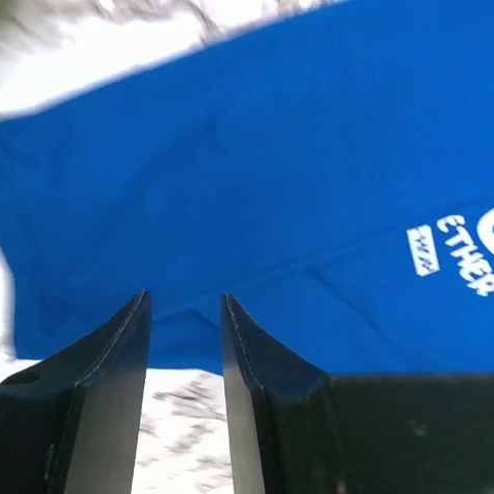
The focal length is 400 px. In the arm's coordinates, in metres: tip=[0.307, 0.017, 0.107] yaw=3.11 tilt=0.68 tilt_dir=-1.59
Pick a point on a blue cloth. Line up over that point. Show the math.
Blue cloth: pixel (321, 167)
Spot straight below the gripper: (193, 260)
Error right in the picture ~ 0.069 m
Error up in the picture ~ 0.049 m
Picture right, in the arm's axes = (cos(yaw), sin(yaw)) = (cos(3.11), sin(3.11)) = (-1.000, 0.032)
Picture up, in the arm's axes = (-sin(yaw), cos(yaw)) = (-0.032, -1.000)
Move = error right * picture right + error up * picture up = 0.069 * (-1.000, 0.032) + 0.049 * (-0.032, -1.000) = (-0.071, -0.047) m
Goal = tip + move = (0.307, 0.017) + (-0.071, -0.047) = (0.236, -0.030) m
Distance to move = sqrt((-0.071)**2 + (-0.047)**2) = 0.085 m
Lined up already (within 0.02 m)? 0.085 >= 0.02, so no
